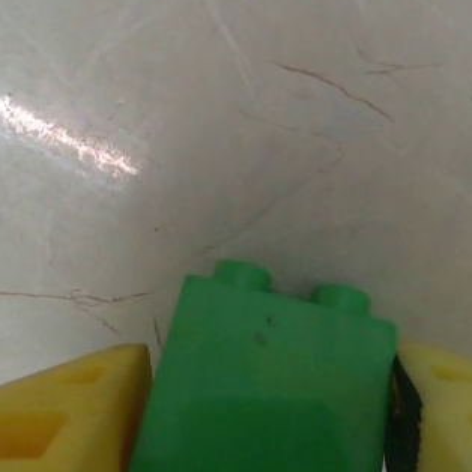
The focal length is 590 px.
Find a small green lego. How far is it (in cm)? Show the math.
Pixel: (265, 418)
Edges: (158, 370), (385, 423)
Span in the image = √((385 - 158)² + (423 - 370)²) = 233 px
Physical span ≈ 3.1 cm
Distance from the camera = focal length × physical span / span in the image = 590 × 3.1 / 233 = 7.8 cm
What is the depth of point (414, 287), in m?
0.10
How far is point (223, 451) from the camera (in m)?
0.07
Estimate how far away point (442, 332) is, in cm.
9.6
